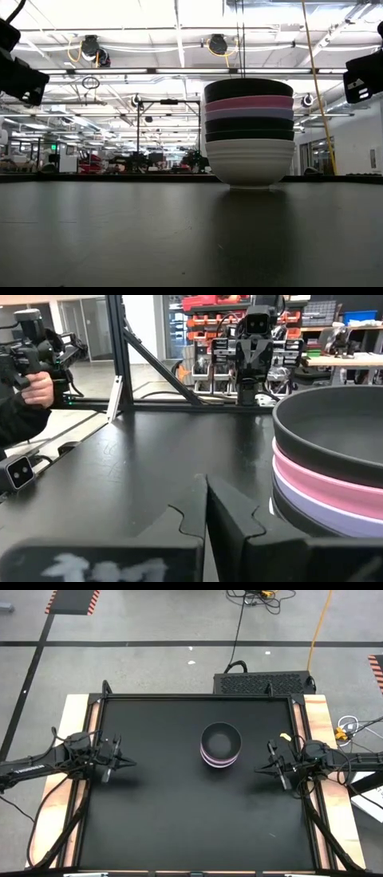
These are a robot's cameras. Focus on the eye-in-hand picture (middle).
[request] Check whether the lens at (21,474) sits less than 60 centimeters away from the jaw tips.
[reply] yes
